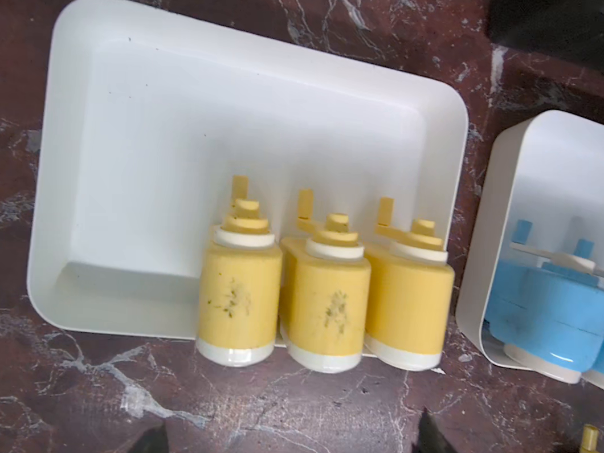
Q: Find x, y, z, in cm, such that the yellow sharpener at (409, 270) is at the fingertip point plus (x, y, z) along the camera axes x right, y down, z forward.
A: (7.2, -2.5, 13.2)
